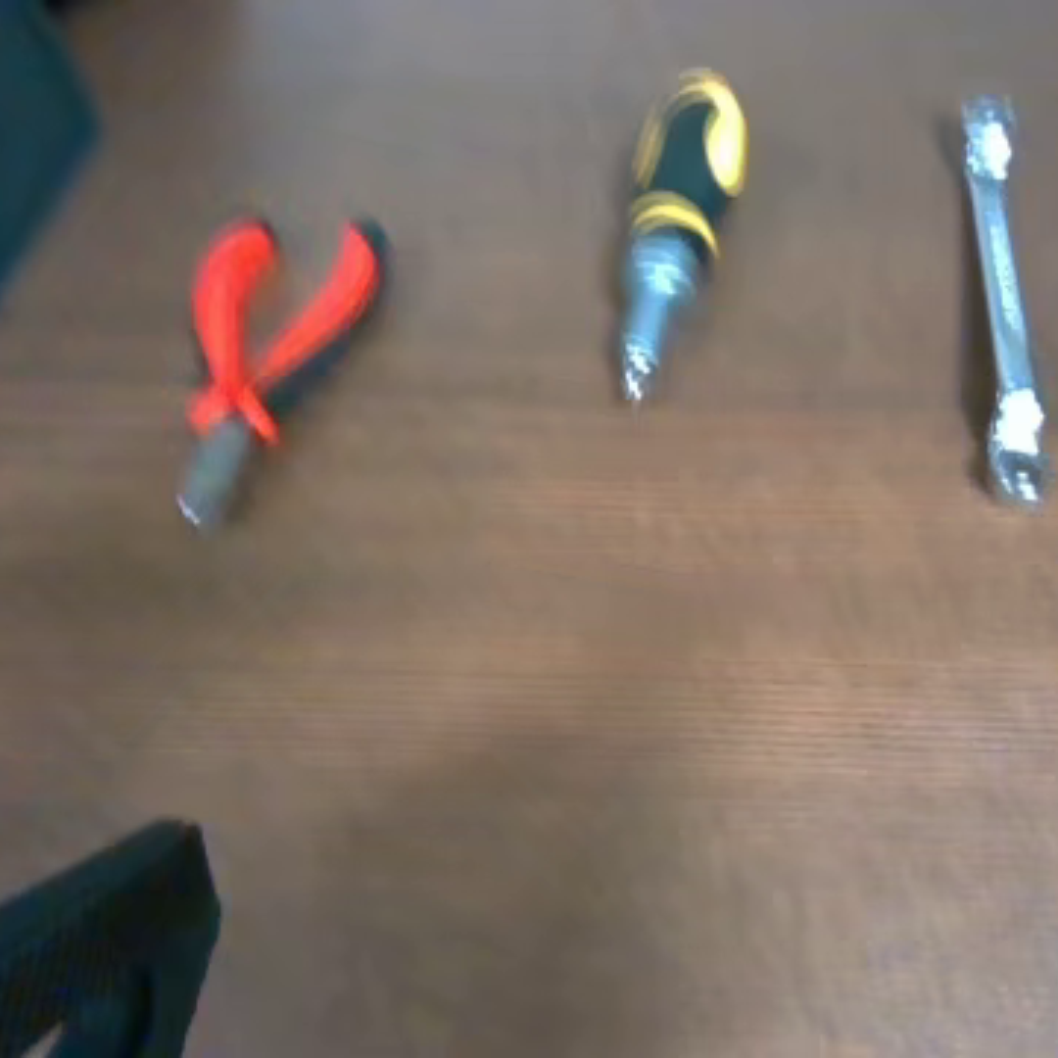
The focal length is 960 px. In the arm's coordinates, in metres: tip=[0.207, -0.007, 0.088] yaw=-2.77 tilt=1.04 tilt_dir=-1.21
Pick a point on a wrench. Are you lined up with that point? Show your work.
Wrench: at (1015, 439)
Going straight down, the gripper lands at: (661, 1024)
Error right in the image ≈ 0.092 m
Error up in the image ≈ 0.139 m
Image right, in the arm's axes = (cos(yaw), sin(yaw)) = (cos(-2.77), sin(-2.77)) = (-0.932, -0.363)
Image up, in the arm's axes = (-sin(yaw), cos(yaw)) = (0.363, -0.932)
Move = error right × image right + error up × image up = 0.092 × (-0.932, -0.363) + 0.139 × (0.363, -0.932) = (-0.035, -0.163) m
Goal = tip + move = (0.207, -0.007) + (-0.035, -0.163) = (0.172, -0.170) m
Distance to move = √((-0.035)² + (-0.163)²) = 0.167 m
Lined up (within 0.02 m)? 0.167 ≥ 0.02, so no
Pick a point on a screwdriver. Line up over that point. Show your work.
Screwdriver: at (689, 160)
Going straight down, the gripper lands at: (661, 1024)
Error right in the image ≈ 0.005 m
Error up in the image ≈ 0.225 m
Image right, in the arm's axes = (cos(yaw), sin(yaw)) = (cos(-2.77), sin(-2.77)) = (-0.932, -0.363)
Image up, in the arm's axes = (-sin(yaw), cos(yaw)) = (0.363, -0.932)
Move = error right × image right + error up × image up = 0.005 × (-0.932, -0.363) + 0.225 × (0.363, -0.932) = (0.077, -0.212) m
Goal = tip + move = (0.207, -0.007) + (0.077, -0.212) = (0.284, -0.219) m
Distance to move = √(0.077² + (-0.212)²) = 0.226 m
Lined up to begin with (within 0.02 m)? 0.226 ≥ 0.02, so no
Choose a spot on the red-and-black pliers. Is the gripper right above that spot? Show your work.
Red-and-black pliers: at (251, 392)
Going straight down, the gripper lands at: (661, 1024)
Error right in the image ≈ -0.110 m
Error up in the image ≈ 0.145 m
Image right, in the arm's axes = (cos(yaw), sin(yaw)) = (cos(-2.77), sin(-2.77)) = (-0.932, -0.363)
Image up, in the arm's axes = (-sin(yaw), cos(yaw)) = (0.363, -0.932)
Move = error right × image right + error up × image up = -0.110 × (-0.932, -0.363) + 0.145 × (0.363, -0.932) = (0.155, -0.095) m
Goal = tip + move = (0.207, -0.007) + (0.155, -0.095) = (0.362, -0.102) m
Distance to move = √(0.155² + (-0.095)²) = 0.182 m
Lined up (within 0.02 m)? 0.182 ≥ 0.02, so no
